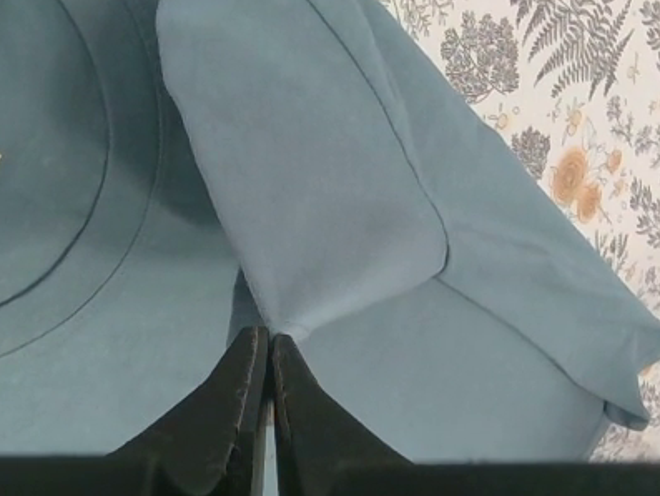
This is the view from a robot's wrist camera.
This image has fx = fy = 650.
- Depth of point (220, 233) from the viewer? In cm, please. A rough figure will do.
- around 31cm
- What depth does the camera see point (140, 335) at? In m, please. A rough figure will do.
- around 0.29m
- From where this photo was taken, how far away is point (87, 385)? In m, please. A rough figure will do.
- around 0.28m
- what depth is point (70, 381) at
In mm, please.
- around 277mm
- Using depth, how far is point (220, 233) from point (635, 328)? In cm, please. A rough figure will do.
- around 44cm
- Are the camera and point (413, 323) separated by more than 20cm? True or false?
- true
